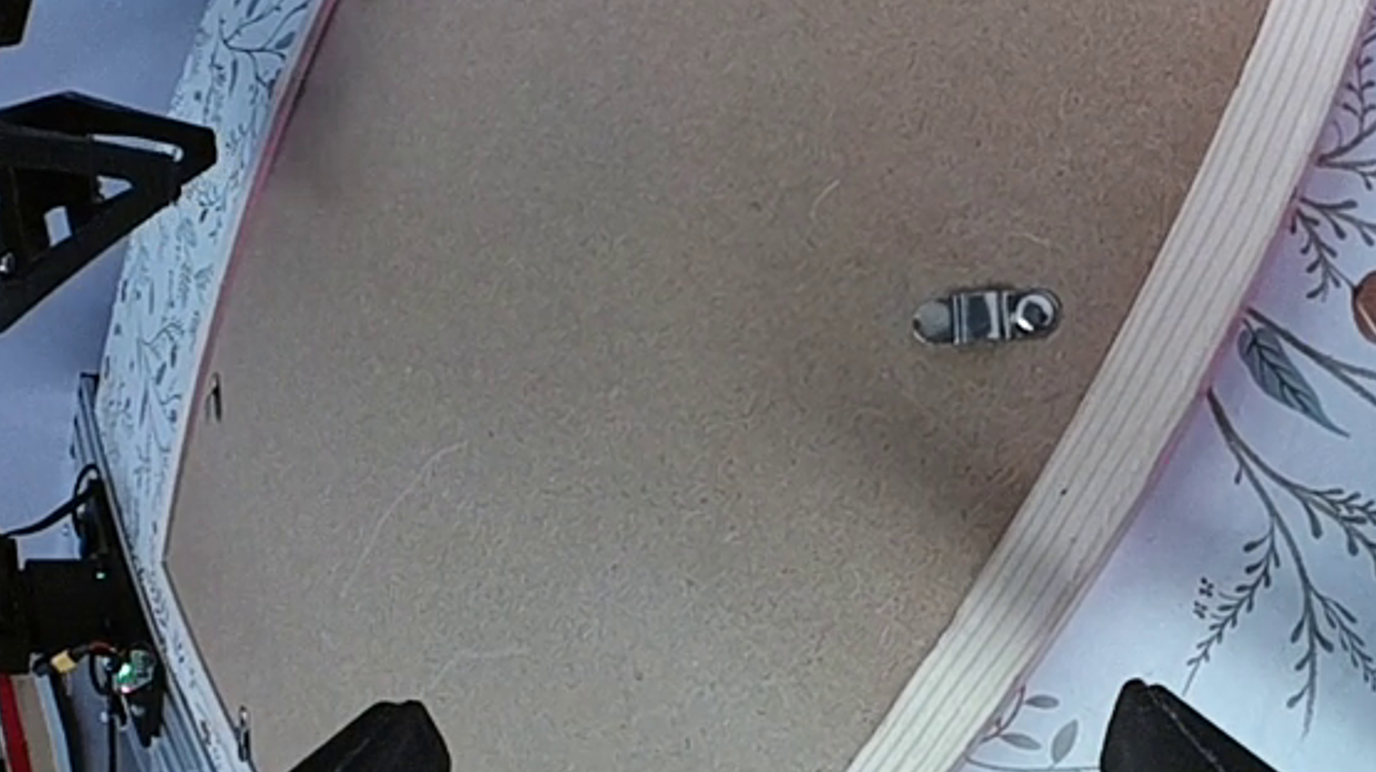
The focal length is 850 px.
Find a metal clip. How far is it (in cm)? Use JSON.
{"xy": [982, 314], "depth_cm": 13.3}
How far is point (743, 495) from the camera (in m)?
0.156
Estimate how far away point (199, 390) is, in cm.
32.4
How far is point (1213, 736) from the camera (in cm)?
7.5
